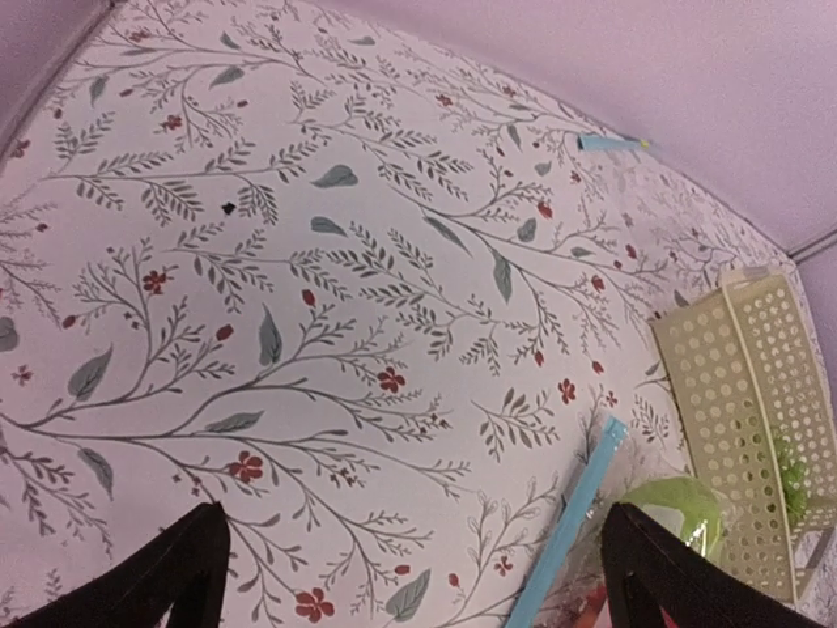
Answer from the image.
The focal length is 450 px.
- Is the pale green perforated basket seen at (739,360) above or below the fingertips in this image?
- Above
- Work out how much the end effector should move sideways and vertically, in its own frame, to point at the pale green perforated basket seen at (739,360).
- 24.3 centimetres to the right, then 6.5 centimetres down
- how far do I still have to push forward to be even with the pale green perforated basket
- About 16.8 centimetres
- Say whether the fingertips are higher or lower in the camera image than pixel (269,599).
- Higher
